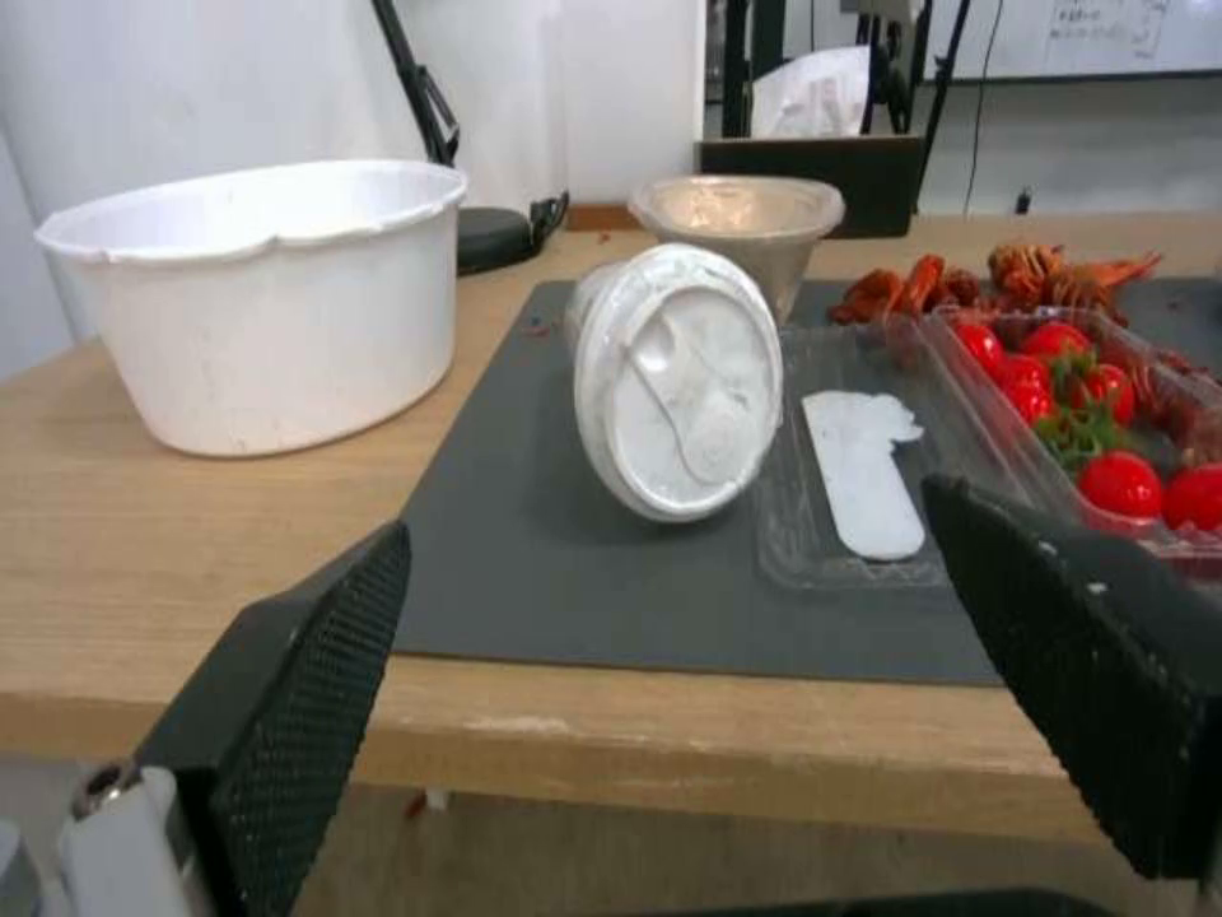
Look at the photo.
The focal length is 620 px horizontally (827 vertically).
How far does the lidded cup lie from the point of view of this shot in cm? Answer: 24.2 cm.
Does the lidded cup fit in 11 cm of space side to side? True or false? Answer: True.
